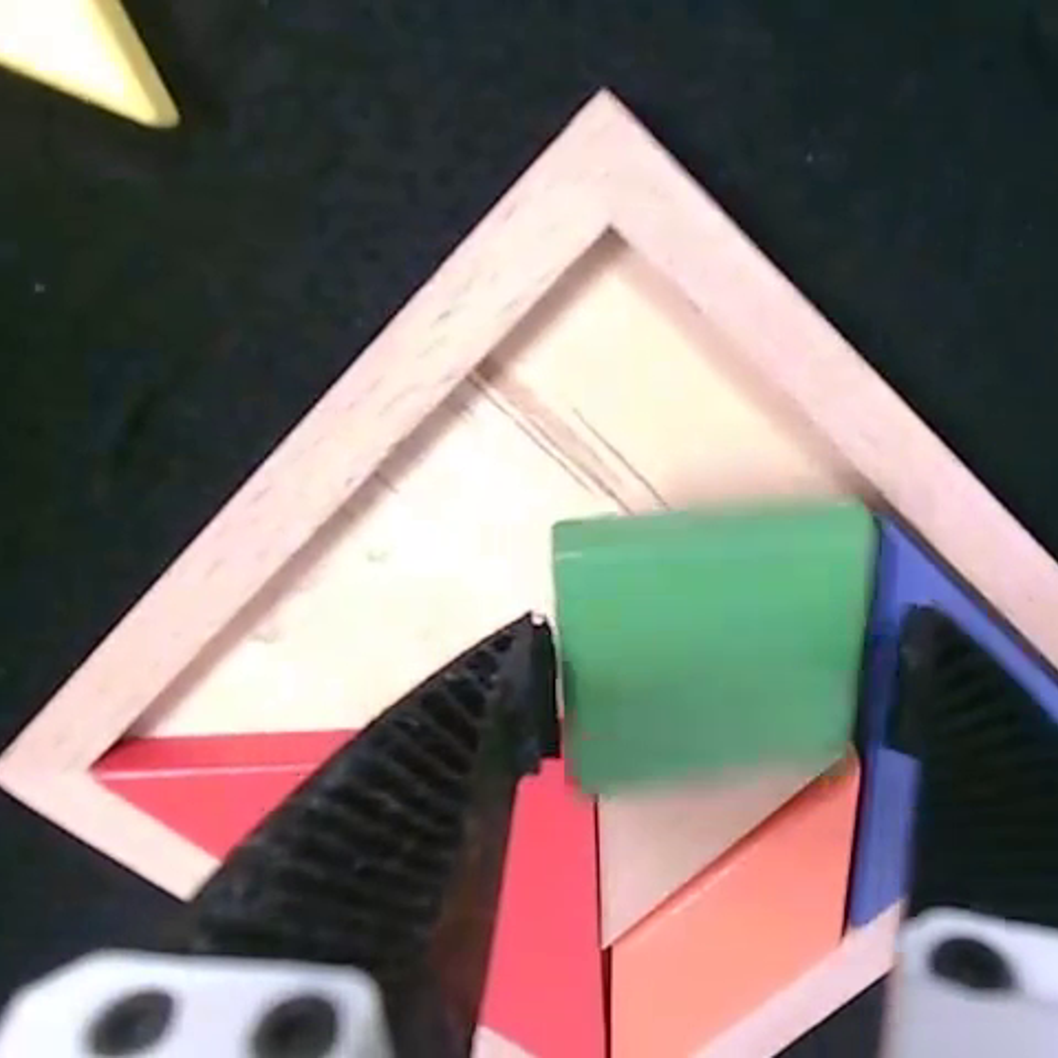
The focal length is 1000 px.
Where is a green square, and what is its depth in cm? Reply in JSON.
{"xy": [713, 627], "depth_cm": 12.5}
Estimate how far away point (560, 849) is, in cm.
14.7
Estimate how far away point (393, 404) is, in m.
0.126
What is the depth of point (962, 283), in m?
0.130
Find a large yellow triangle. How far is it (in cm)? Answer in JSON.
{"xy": [76, 45], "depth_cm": 11.0}
